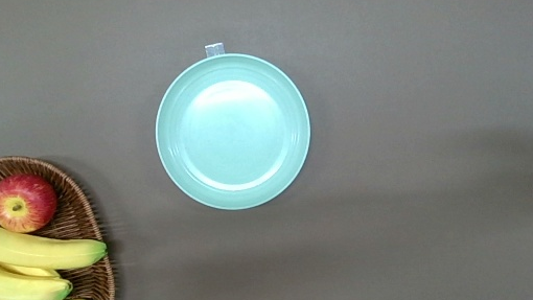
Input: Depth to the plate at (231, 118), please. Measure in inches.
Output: Approximately 21.0 in.
